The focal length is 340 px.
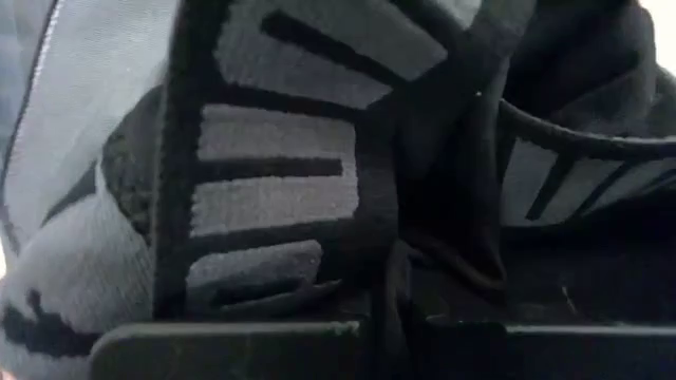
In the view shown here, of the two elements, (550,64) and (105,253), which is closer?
(105,253)

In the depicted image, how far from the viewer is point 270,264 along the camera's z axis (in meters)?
0.065

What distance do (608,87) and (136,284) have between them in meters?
0.141

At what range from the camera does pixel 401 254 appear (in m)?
0.083

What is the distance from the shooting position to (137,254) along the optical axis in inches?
2.38

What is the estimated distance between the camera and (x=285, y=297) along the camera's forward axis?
0.069 meters

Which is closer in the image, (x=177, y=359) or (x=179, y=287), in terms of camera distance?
(x=177, y=359)

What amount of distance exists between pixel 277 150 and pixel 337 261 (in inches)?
1.02

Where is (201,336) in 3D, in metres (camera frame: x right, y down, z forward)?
(-0.014, 0.015, 0.035)

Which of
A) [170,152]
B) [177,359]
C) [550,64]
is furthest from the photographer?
[550,64]

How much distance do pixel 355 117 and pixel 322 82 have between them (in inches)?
0.52

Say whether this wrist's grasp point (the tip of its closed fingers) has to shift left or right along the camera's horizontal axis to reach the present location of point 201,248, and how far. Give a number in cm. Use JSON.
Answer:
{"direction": "left", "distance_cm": 3.5}

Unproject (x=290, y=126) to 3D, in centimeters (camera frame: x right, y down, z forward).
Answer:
(-1.0, -1.4, 6.9)

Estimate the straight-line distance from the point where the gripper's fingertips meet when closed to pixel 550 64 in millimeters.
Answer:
87

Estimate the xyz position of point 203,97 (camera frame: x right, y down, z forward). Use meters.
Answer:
(-0.023, -0.016, 0.058)

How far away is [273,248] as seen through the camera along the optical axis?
0.214 feet

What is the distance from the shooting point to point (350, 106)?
0.247 ft

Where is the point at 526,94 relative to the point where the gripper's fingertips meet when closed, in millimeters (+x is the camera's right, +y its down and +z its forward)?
(55, -53, 9)

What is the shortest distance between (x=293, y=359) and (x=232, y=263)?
3.1cm

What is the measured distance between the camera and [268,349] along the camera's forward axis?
0.035m

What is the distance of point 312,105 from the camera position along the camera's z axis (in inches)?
2.78

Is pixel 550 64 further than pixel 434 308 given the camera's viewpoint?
Yes

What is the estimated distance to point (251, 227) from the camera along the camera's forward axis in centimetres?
6.3

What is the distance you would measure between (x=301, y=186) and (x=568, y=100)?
100mm

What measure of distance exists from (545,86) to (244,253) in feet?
0.370

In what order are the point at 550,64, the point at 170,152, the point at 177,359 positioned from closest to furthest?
the point at 177,359
the point at 170,152
the point at 550,64
